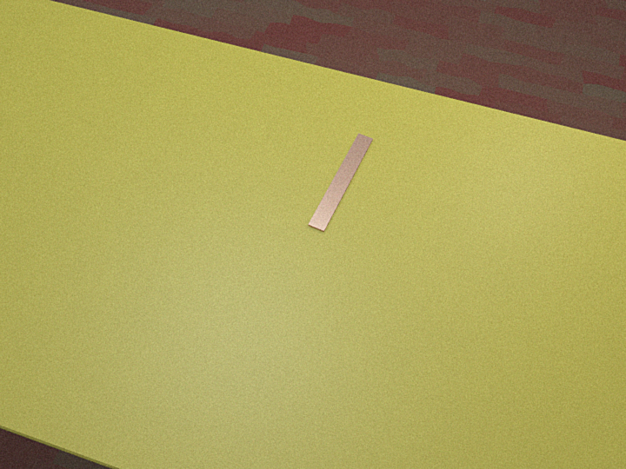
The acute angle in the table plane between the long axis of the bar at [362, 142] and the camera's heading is 22°.
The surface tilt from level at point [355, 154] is 0°.
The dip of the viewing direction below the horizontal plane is 60°.
